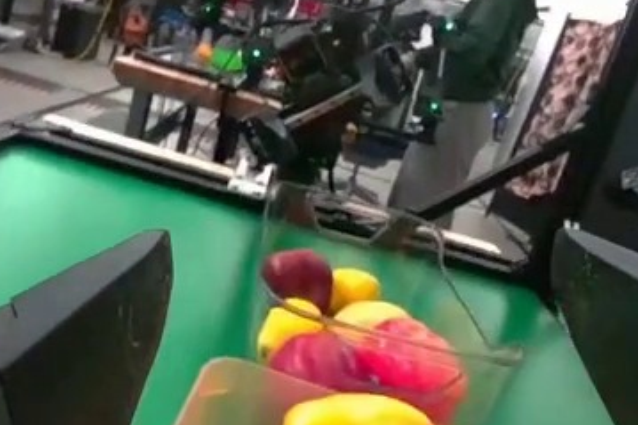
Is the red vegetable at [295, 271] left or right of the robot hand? left
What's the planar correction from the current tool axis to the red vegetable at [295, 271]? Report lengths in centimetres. left by 2.9, then down by 19.7
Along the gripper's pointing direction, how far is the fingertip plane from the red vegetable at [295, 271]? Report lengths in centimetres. 32.5
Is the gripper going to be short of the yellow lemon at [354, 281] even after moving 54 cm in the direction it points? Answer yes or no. No
